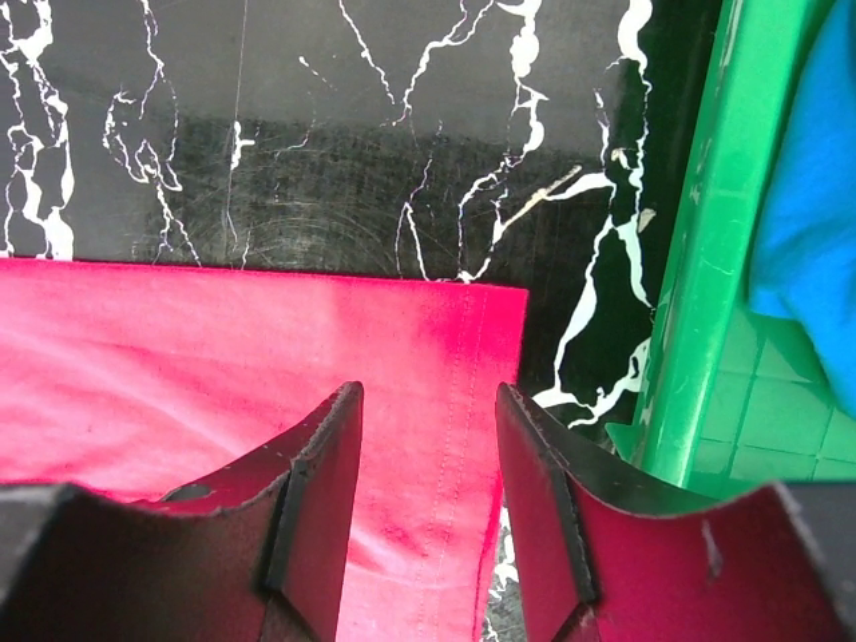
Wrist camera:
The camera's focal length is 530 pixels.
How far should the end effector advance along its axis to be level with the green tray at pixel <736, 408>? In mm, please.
12 millimetres

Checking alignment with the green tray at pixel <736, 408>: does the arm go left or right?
right

